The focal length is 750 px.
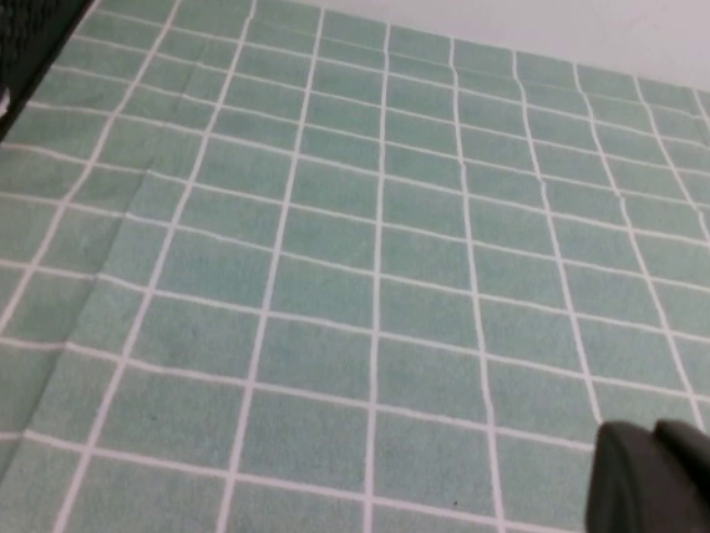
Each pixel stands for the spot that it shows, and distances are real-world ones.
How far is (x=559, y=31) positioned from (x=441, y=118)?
0.144 meters

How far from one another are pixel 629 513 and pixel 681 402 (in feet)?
0.860

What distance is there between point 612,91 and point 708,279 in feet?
0.589

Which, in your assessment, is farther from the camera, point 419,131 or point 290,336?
point 419,131

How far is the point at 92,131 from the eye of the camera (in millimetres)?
364

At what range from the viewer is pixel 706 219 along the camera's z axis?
1.418ft

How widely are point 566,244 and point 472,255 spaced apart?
5.6cm

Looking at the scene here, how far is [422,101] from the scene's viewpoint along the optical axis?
1.497ft

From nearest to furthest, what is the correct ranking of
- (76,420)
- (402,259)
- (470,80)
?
(76,420) < (402,259) < (470,80)

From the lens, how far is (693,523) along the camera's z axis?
0.083 metres

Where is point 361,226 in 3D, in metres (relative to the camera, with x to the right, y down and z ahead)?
(0.003, -0.019, 0.360)

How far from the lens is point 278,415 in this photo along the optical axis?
273mm

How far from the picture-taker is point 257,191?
0.360 metres

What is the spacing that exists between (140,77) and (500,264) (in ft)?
0.706

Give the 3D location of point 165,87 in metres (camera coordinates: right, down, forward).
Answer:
(-0.102, -0.096, 0.404)

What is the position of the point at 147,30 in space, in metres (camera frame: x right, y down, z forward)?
(-0.121, -0.139, 0.442)

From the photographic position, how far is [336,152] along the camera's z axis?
39.8 cm

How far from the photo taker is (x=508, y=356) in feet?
1.054

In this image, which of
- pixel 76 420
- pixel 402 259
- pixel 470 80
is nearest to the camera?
pixel 76 420

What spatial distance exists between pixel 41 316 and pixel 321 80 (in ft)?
0.764

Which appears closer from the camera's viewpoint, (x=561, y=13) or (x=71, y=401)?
(x=71, y=401)

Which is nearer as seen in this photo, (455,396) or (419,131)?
(455,396)

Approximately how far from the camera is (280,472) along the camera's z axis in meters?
0.258
